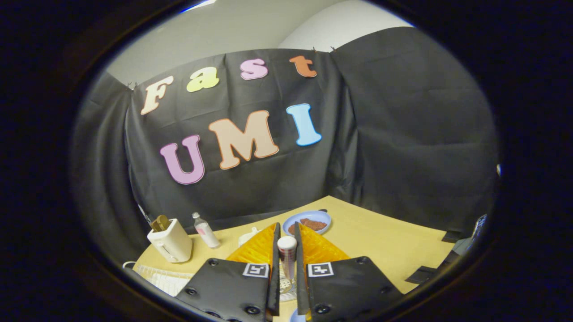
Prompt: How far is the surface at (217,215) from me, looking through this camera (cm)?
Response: 79.8

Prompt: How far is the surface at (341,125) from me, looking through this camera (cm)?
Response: 100.9

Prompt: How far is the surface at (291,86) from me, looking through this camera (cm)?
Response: 85.6

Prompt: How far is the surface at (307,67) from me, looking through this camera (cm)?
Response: 87.8

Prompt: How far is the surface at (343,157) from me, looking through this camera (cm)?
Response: 103.6

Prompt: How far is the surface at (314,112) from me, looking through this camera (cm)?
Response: 93.1

